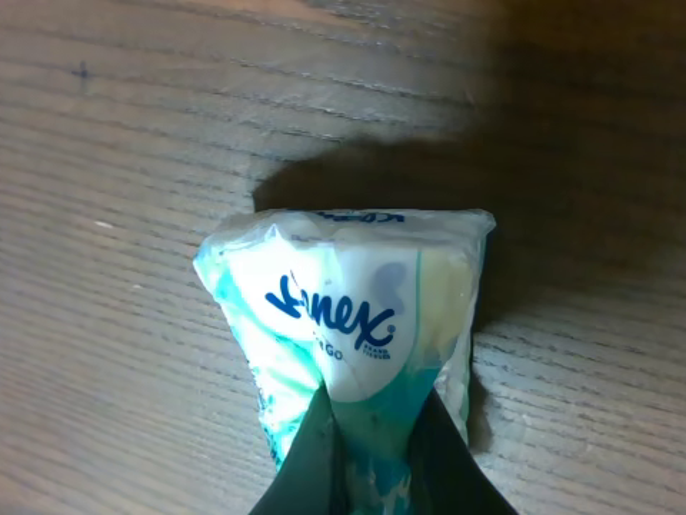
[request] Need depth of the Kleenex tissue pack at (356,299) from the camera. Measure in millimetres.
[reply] Approx. 71 millimetres
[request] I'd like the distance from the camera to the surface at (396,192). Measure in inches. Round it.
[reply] Approx. 4 inches
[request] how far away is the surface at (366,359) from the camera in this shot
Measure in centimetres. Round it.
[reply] Approx. 7 centimetres
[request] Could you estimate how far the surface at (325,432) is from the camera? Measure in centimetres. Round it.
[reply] Approx. 7 centimetres
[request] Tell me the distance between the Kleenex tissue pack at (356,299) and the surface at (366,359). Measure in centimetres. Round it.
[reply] Approx. 1 centimetre
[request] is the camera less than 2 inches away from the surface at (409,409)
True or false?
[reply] False
